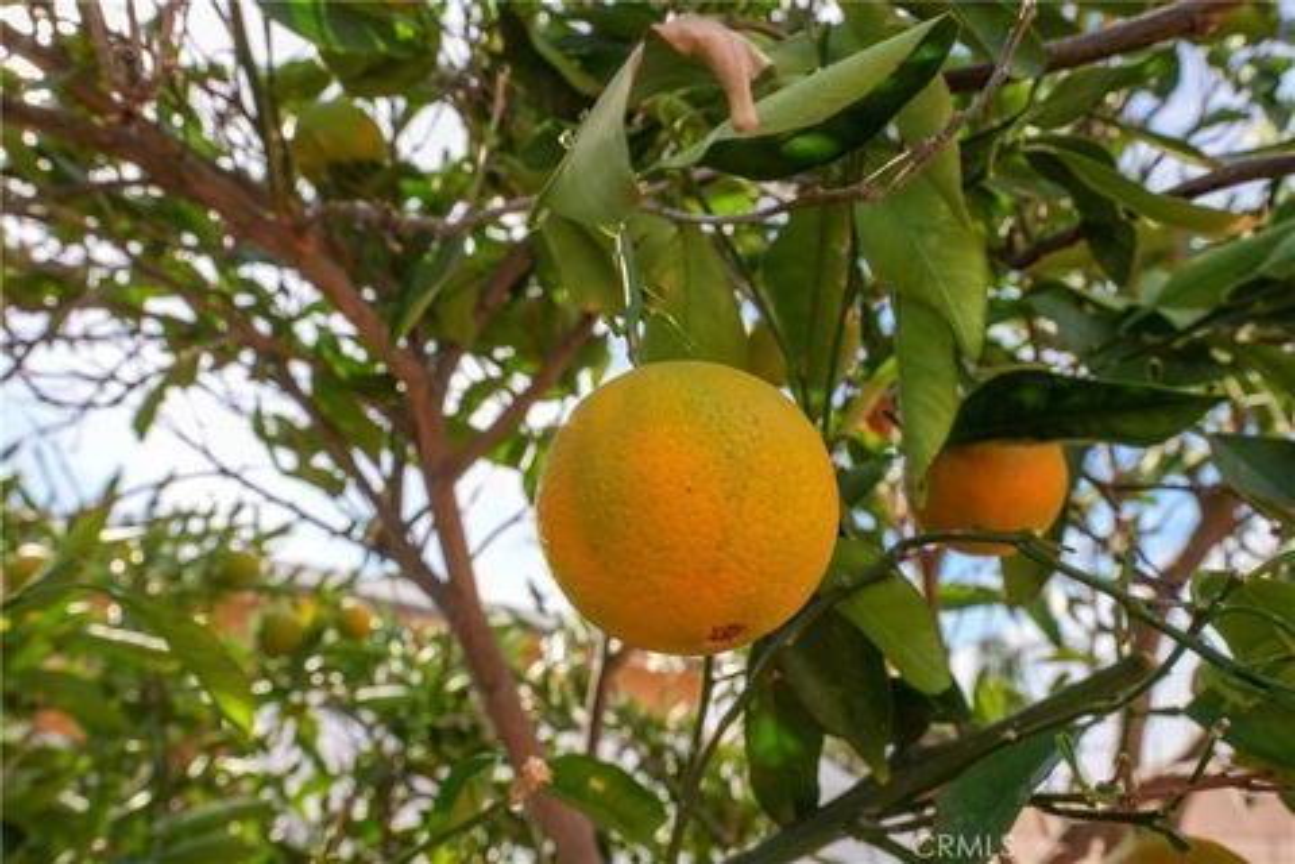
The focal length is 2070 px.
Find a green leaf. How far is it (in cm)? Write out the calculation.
Pixel: (829, 109)
Opposite edges: (667, 168), (956, 31)
Apparent span = √((956 − 667)² + (168 − 31)²) = 320 px
Actual span ≈ 8.4 cm
Distance = focal length × actual span / apparent span = 2070 × 8.4 / 320 = 54.3 cm
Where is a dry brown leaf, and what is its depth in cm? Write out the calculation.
Pixel: (721, 60)
Opposite edges: (683, 17), (759, 125)
Apparent span = √((759 − 683)² + (125 − 17)²) = 132 px
Actual span ≈ 3.2 cm
Distance = focal length × actual span / apparent span = 2070 × 3.2 / 132 = 50.2 cm
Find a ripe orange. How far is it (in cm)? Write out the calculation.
Pixel: (689, 508)
Opposite edges: (538, 500), (837, 517)
Apparent span = √((837 − 538)² + (517 − 500)²) = 299 px
Actual span ≈ 7.9 cm
Distance = focal length × actual span / apparent span = 2070 × 7.9 / 299 = 54.7 cm
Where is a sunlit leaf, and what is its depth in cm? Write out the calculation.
Pixel: (1075, 409)
Opposite edges: (959, 411), (1212, 406)
Apparent span = √((1212 − 959)² + (411 − 406)²) = 253 px
Actual span ≈ 8.1 cm
Distance = focal length × actual span / apparent span = 2070 × 8.1 / 253 = 66.3 cm
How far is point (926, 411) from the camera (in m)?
0.64
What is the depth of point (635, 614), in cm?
54.8
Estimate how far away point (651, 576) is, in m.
0.54
